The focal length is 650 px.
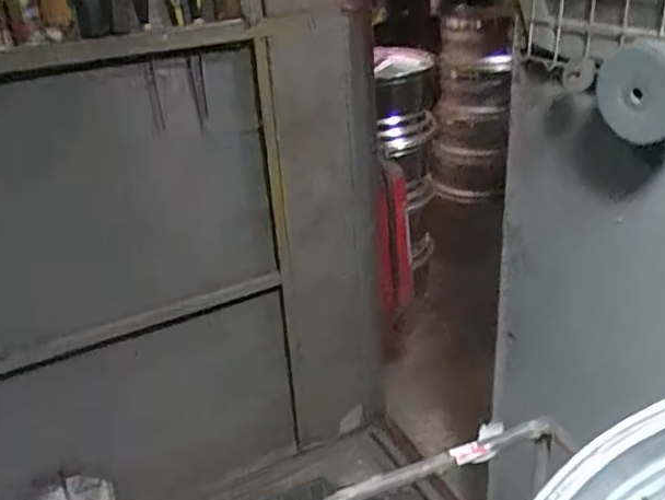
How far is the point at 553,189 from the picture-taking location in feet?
3.248

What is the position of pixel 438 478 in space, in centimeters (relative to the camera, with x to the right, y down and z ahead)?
(23.6, 51.1, 145.7)

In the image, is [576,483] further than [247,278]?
No

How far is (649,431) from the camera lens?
0.542m

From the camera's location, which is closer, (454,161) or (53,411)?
(53,411)

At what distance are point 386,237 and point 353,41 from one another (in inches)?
24.95

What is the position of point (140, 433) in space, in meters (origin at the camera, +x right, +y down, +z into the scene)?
(-0.436, 0.418, 1.497)

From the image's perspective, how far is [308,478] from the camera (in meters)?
1.610

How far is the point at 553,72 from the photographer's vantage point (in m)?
0.877

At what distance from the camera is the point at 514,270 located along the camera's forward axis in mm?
1074

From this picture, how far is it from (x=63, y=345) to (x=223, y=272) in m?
0.358

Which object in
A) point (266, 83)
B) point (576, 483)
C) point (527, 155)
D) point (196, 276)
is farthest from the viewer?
point (196, 276)

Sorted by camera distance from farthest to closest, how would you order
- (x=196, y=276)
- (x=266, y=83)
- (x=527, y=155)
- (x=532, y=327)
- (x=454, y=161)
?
(x=454, y=161), (x=196, y=276), (x=266, y=83), (x=532, y=327), (x=527, y=155)

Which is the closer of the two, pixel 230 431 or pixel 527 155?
pixel 527 155

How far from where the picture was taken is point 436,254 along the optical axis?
2.091m

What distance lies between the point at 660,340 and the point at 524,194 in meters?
0.314

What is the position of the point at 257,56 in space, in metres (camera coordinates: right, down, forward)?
(-0.149, -0.385, 1.288)

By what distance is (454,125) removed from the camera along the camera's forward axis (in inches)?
103.42

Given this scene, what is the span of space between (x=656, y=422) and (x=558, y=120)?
0.523 metres

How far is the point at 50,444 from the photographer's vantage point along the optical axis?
146.2cm

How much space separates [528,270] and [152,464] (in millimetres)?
991

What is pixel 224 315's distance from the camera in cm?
147.5

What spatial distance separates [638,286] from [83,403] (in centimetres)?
113.0
